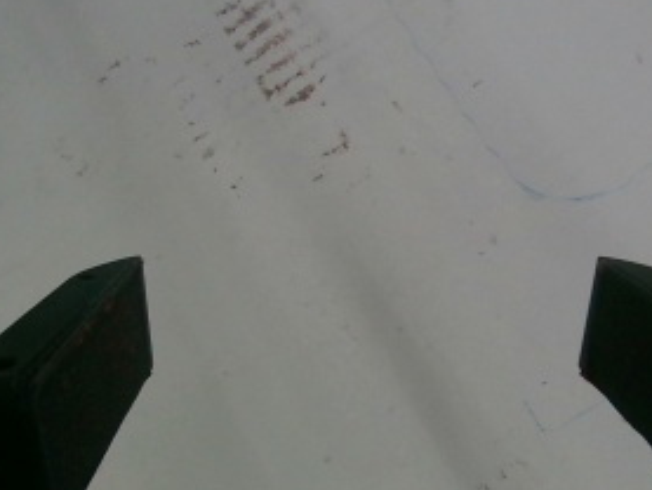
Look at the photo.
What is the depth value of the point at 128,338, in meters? about 0.085 m
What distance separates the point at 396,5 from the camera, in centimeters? about 26.1 cm
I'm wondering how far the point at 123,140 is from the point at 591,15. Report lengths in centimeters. about 24.0 cm
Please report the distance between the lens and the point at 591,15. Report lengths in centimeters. about 24.9 cm
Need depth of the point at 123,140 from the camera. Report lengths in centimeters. about 26.3 cm
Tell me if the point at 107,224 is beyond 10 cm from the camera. yes
